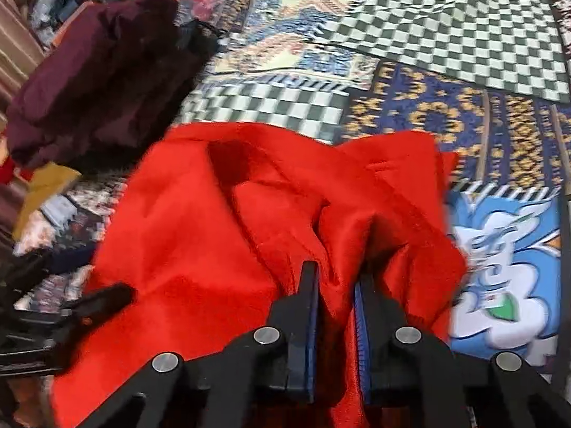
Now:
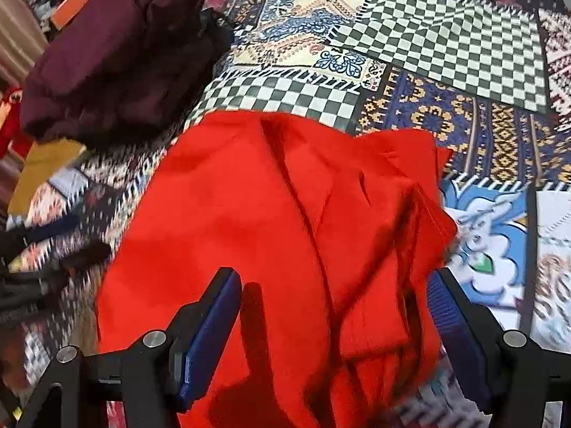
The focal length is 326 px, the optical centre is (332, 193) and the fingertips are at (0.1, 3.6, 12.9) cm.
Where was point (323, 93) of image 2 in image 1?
[306, 97]
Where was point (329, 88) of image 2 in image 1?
[313, 91]
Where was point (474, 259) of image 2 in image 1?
[491, 300]
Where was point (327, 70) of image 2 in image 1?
[310, 71]
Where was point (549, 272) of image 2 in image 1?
out of view
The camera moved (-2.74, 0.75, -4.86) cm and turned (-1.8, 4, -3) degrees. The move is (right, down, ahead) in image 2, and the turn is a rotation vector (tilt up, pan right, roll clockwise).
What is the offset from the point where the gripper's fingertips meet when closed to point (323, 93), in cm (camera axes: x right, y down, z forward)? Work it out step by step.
Same point in image 1: (306, 97)
Lens distortion: small
With the camera's turn undone = (306, 97) rotated by (1.8, -4, 3) degrees = (288, 83)
Shift in x = 288 - 323 = -35 px
Pixels from centre = 288 - 332 = -44 px
Depth = (focal length * move right - pixels from centre * move ahead) / shift = (326 * (-2.74) - (-44) * (-4.86)) / (-35) = (-893.24 - 213.84) / (-35) = -1107.08 / (-35) = 31.6 cm
Right of the camera ≈ -0.8 cm
Down from the camera ≈ -10.1 cm
From the fingertips = (right, down, depth) - fingertips = (-0.8, -10.1, 31.6) - (0.1, 3.6, 12.9) = (-0.9, -13.7, 18.7) cm
Is that point where the fingertips would close? no
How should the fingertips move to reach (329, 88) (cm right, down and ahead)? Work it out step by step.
Same point in image 1: (313, 91)
Lens distortion: small
With the camera's turn undone = (313, 91) rotated by (1.8, -4, 3) degrees = (295, 78)
Shift in x = 295 - 329 = -34 px
Pixels from centre = 295 - 332 = -37 px
Depth = (focal length * move right - pixels from centre * move ahead) / shift = (326 * (-2.74) - (-37) * (-4.86)) / (-34) = (-893.24 - 179.82) / (-34) = -1073.06 / (-34) = 31.6 cm
Right of the camera ≈ -0.3 cm
Down from the camera ≈ -10.6 cm
From the fingertips = (right, down, depth) - fingertips = (-0.3, -10.6, 31.6) - (0.1, 3.6, 12.9) = (-0.4, -14.2, 18.7) cm
Is that point where the fingertips would close? no
